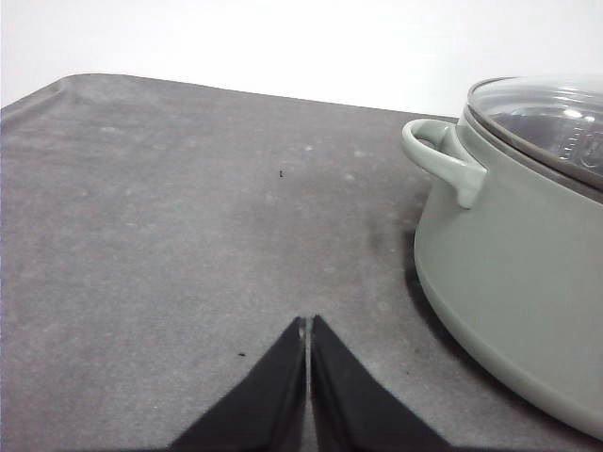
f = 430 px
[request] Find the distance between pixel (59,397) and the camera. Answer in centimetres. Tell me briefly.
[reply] Close to 22.4 centimetres.
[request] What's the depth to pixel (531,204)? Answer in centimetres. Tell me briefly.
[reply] Roughly 20.4 centimetres.
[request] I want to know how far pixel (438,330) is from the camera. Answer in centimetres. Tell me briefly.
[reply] Roughly 30.1 centimetres.
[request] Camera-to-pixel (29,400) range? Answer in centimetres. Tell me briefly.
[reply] I'd estimate 22.0 centimetres.
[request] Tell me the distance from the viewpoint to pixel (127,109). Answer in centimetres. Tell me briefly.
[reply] Roughly 58.6 centimetres from the viewpoint.
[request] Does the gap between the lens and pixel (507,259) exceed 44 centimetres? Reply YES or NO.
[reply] NO
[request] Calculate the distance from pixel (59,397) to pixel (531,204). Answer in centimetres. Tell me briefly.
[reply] roughly 25.7 centimetres
